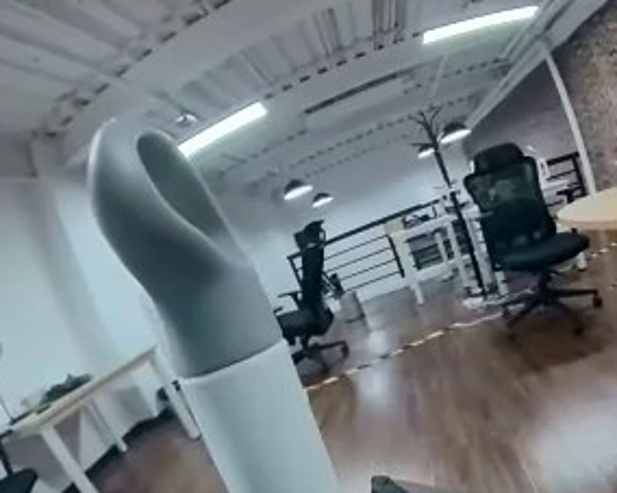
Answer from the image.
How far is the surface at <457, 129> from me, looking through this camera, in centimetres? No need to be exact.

575 cm

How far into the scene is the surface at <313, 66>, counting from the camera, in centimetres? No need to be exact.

463 cm

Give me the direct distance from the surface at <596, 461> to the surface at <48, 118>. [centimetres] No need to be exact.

498 cm

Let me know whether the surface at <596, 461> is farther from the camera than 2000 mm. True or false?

false

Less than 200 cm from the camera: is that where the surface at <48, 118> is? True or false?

false

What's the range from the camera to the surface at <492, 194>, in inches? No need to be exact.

93 in

